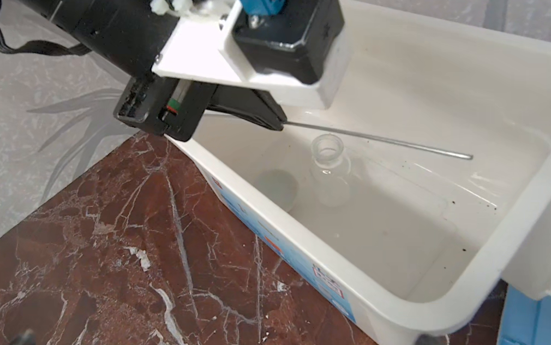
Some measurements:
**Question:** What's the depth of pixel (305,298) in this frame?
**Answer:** Approximately 40.8 cm.

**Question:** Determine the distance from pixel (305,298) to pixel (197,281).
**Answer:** Just about 12.7 cm.

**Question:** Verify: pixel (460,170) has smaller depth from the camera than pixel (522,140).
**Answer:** Nope

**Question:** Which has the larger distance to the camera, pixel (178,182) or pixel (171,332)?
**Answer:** The farther one is pixel (178,182).

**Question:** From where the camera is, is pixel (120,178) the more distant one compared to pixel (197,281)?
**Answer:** Yep

